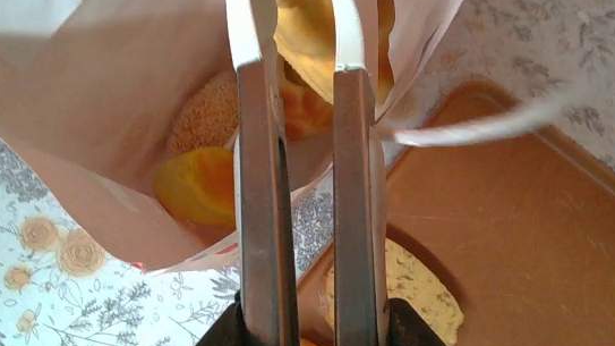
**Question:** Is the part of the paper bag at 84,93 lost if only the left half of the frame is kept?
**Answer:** No.

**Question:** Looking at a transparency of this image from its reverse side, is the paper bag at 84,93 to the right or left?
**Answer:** Right.

